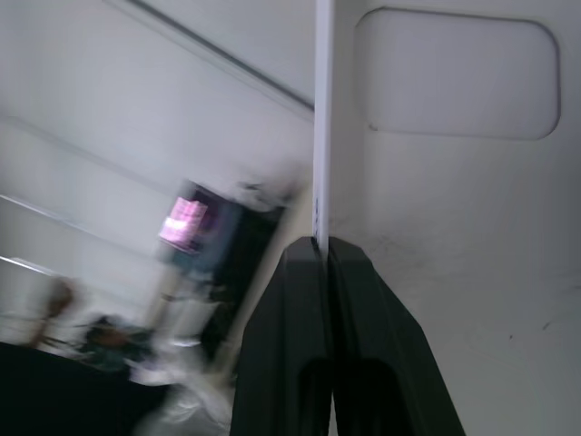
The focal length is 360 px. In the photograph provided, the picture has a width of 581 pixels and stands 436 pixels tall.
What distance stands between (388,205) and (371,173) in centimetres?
1.2

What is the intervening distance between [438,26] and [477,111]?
33 mm

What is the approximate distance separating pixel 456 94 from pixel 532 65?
33 mm

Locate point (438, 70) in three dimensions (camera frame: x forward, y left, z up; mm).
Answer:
(123, -53, 51)

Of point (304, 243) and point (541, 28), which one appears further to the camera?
point (541, 28)

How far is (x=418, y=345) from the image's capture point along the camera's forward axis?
0.065m

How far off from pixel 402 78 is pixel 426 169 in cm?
3.3

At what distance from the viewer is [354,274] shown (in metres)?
0.074

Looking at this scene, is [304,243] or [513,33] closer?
[304,243]

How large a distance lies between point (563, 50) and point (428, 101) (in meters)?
0.058

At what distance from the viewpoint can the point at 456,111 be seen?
0.120 metres

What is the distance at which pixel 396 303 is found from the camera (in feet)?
0.233

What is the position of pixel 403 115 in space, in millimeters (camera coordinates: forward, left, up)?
(118, -39, 34)

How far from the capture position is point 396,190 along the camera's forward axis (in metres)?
0.113

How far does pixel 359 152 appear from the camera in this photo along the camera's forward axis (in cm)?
11.5

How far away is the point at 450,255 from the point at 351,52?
7.3 centimetres

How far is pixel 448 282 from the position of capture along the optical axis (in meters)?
0.111

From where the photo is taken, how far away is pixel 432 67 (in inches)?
4.84

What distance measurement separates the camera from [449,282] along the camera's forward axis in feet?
0.364

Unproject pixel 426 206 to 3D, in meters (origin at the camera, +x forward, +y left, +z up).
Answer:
(0.112, -0.044, 0.003)
